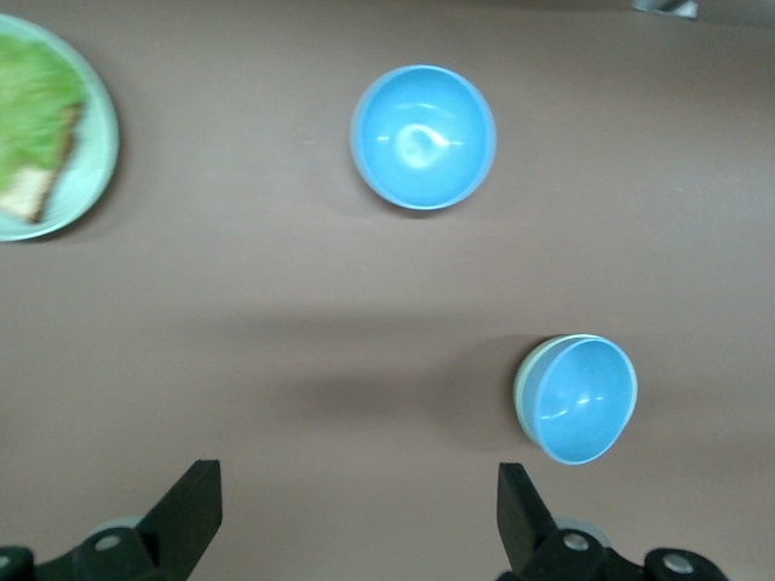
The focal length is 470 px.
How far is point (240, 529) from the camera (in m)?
0.524
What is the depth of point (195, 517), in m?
0.130
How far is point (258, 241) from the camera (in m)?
0.491
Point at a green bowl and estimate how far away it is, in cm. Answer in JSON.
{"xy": [520, 387], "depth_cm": 50.8}
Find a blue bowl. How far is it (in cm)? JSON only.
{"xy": [587, 401], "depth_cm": 54.2}
